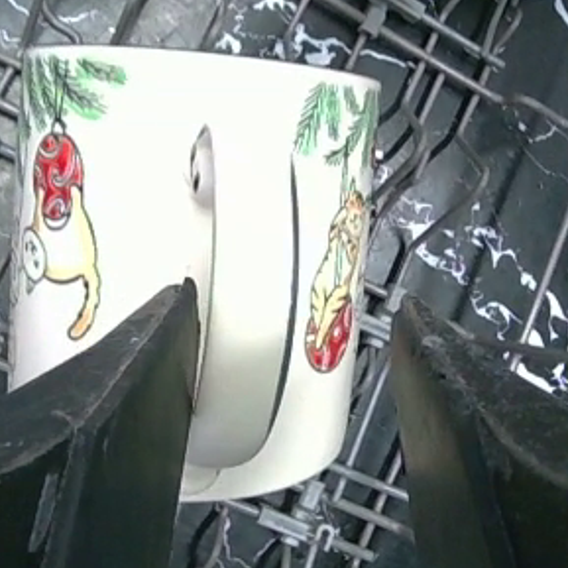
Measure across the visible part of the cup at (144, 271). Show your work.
Real span ≈ 9.1 cm
Endpoints: (15, 260), (361, 290)
Span in pixels = √((361 − 15)² + (290 − 260)²) = 347 px
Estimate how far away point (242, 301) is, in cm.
16.8
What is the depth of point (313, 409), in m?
0.202
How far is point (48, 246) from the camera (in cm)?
18.6
